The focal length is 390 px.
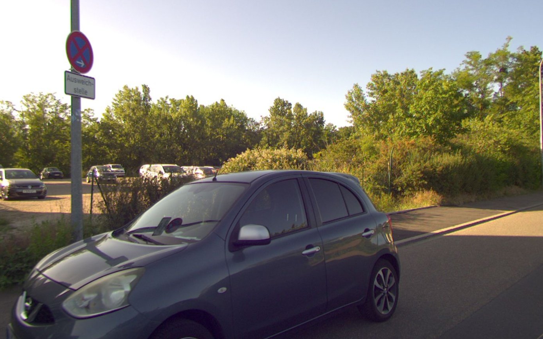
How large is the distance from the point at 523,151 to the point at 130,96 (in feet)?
205

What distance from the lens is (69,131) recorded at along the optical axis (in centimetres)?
6498

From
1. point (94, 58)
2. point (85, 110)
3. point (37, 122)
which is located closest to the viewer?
point (94, 58)

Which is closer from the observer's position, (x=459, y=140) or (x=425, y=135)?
(x=425, y=135)

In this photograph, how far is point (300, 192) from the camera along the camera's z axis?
370cm

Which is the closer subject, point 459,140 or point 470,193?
point 470,193

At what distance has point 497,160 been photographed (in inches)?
787

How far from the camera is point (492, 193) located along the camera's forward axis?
1928 cm

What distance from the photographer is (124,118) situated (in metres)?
73.4

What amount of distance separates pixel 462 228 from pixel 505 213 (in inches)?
162

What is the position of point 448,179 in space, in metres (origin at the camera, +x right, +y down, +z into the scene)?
(6.65, 0.34, 15.75)

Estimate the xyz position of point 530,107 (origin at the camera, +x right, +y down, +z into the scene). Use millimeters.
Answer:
(21573, -5144, 35528)

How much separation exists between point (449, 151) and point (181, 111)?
66.3 meters

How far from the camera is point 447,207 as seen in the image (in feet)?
46.8

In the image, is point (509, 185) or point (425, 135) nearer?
point (425, 135)

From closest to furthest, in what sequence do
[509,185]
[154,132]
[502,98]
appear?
[509,185] → [502,98] → [154,132]

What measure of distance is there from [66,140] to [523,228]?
68.3 metres

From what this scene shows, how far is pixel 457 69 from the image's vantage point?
43693mm

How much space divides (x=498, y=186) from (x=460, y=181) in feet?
15.6

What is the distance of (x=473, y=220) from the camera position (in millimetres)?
11420

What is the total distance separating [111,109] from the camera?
235 feet

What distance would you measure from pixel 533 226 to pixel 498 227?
79 cm

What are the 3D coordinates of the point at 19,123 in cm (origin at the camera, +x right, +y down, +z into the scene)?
(-4353, -769, 6272)
